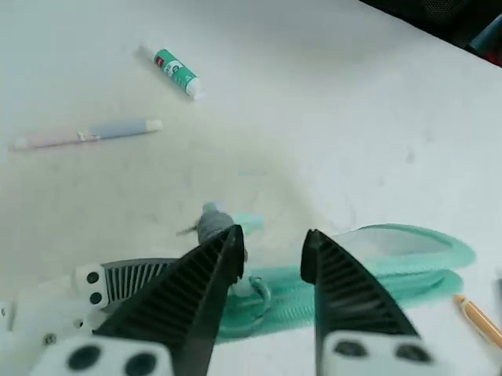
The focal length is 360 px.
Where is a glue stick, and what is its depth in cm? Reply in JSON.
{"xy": [173, 73], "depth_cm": 35.8}
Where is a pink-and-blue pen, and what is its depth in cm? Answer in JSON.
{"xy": [86, 135], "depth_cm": 34.2}
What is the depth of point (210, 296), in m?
0.103
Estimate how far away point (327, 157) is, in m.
0.365
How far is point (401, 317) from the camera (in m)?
0.085
